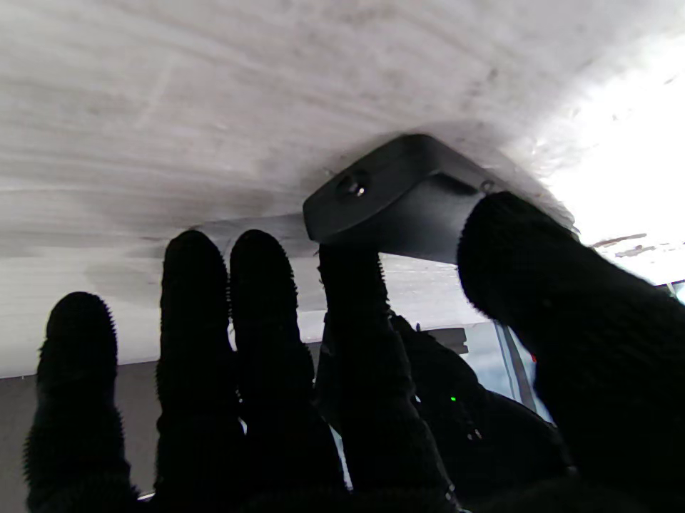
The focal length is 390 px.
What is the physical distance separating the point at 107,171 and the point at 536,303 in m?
0.08

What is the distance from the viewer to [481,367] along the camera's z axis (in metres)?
0.89

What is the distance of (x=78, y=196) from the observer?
79mm

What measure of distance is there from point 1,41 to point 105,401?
79 mm

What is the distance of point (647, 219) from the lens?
210 mm

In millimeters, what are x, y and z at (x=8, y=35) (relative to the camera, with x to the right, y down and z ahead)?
(-41, -27, 43)

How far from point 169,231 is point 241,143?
0.137ft

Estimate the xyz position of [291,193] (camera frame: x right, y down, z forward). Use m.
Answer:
(-0.013, -0.016, 0.096)

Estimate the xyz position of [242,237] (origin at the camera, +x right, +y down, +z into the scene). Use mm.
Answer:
(-26, -5, 100)

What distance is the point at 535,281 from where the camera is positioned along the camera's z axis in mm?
71

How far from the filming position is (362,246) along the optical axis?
101 millimetres

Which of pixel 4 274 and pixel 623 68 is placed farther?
pixel 4 274

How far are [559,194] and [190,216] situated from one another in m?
0.12

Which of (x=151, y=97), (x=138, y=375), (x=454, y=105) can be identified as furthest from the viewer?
(x=138, y=375)

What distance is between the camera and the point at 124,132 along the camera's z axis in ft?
0.21

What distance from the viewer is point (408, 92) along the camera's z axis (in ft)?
0.24

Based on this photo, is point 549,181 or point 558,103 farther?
point 549,181

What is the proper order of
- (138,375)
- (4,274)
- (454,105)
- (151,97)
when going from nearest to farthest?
1. (151,97)
2. (454,105)
3. (4,274)
4. (138,375)

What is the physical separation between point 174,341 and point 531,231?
0.264 feet

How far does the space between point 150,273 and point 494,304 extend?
114mm

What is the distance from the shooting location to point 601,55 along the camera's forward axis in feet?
0.24

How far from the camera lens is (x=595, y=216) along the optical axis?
0.18 m

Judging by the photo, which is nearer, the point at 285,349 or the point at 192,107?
the point at 192,107
